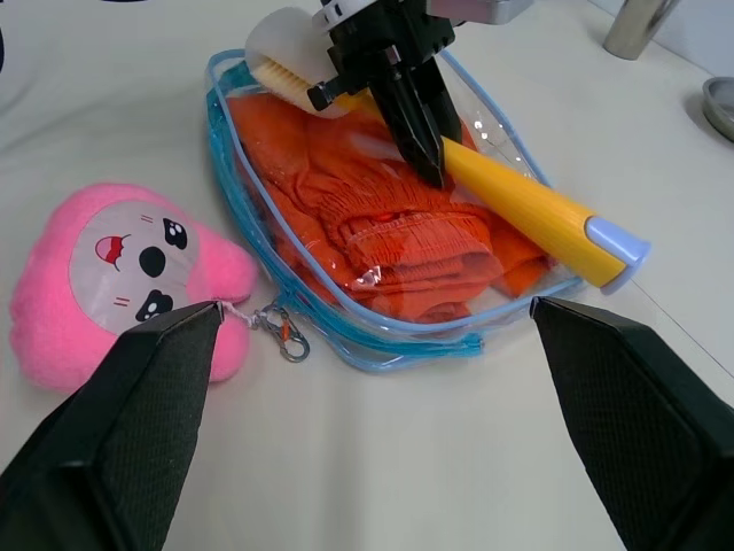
pixel (301,249) z-depth (cm) ... 23.0
viewer distance to the orange cloth near (390,230) (cm) ... 25.7
depth order pixel (322,176) vs pixel (326,462) - farther ... pixel (322,176)
depth reading for pixel (477,273) (cm) ... 26.8
estimated 3D distance, pixel (687,502) to the orange cloth near (390,230) (cm) ... 20.7
camera-to-pixel (459,218) distance (cm) ... 27.9
range pixel (477,273) to pixel (322,176) (cm) ... 11.0
pixel (249,419) observed depth (cm) ... 22.0
